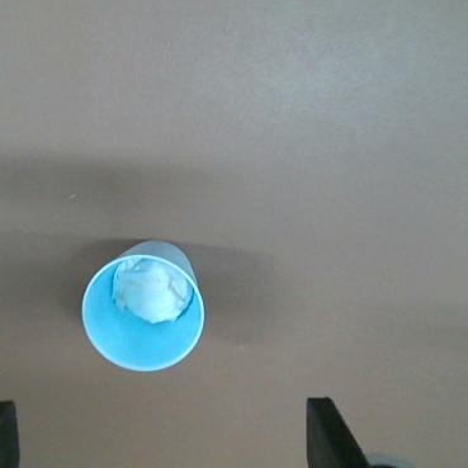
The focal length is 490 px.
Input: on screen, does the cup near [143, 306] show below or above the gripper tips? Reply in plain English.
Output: The cup near [143, 306] appears above the gripper tips in the 2D image.
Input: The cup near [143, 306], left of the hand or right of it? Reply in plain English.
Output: Left, I think.
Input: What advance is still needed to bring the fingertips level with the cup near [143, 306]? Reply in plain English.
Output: The cup near [143, 306]: 204 mm.
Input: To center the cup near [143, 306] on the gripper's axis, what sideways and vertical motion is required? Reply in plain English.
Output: Move the gripper 26 mm to the left and 24 mm down.
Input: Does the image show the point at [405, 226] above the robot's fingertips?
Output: Yes.
